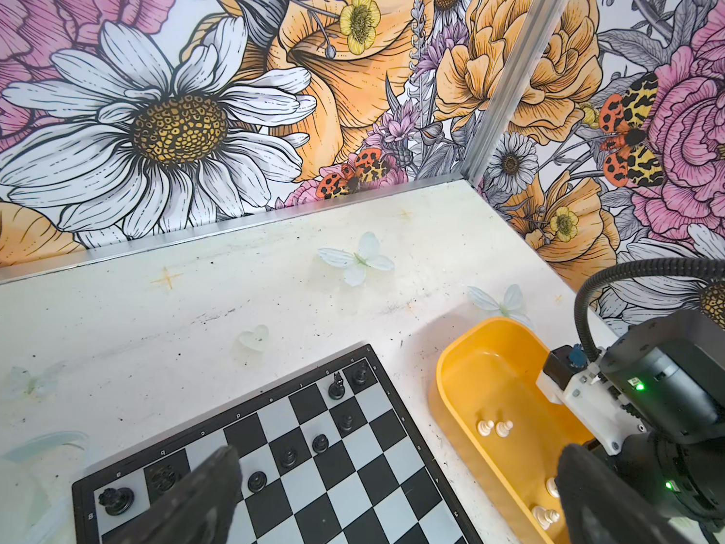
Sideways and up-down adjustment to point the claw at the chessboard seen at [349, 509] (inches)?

1.8 in left and 8.9 in down

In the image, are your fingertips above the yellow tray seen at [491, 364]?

no

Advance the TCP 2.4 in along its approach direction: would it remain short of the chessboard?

yes

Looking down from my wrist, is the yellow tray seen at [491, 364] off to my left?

no

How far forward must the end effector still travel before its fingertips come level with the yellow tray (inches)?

11.6 in

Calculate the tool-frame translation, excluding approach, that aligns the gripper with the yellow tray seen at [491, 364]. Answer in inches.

5.1 in right and 8.4 in down

